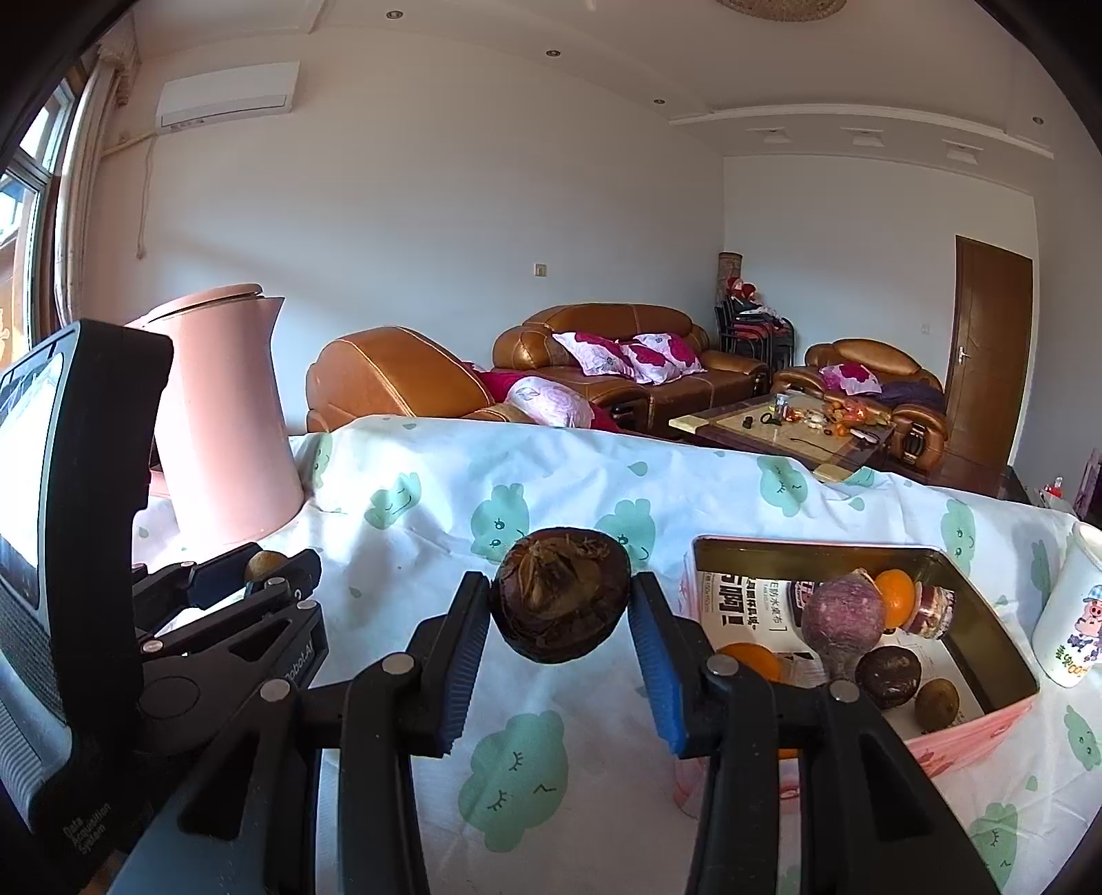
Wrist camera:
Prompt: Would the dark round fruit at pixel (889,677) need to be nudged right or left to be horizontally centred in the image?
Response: left

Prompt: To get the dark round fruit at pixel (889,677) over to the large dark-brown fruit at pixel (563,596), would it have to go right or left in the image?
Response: left

